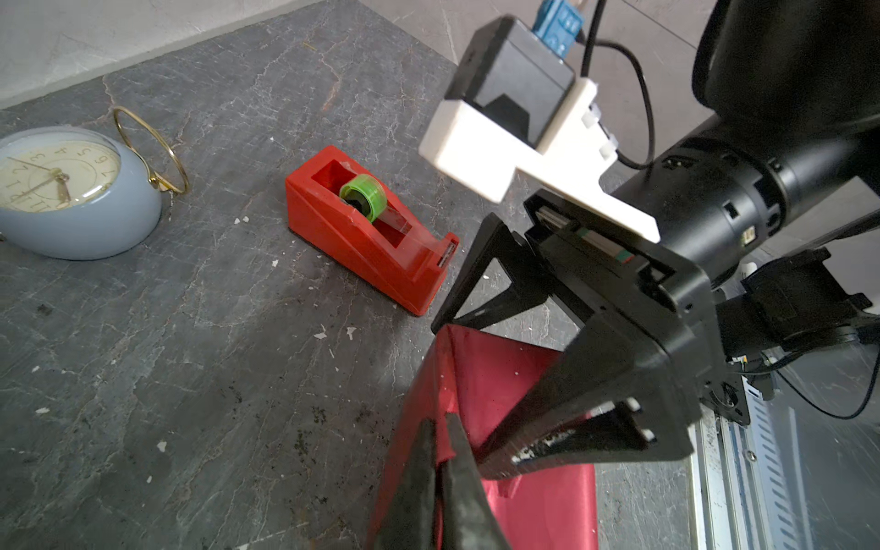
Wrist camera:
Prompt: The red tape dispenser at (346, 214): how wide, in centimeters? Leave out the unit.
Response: 7.6

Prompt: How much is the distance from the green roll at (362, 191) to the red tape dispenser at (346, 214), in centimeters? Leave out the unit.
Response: 2.2

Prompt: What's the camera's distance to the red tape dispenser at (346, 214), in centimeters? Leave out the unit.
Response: 24.5

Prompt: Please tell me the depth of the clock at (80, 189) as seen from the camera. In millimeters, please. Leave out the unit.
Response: 207

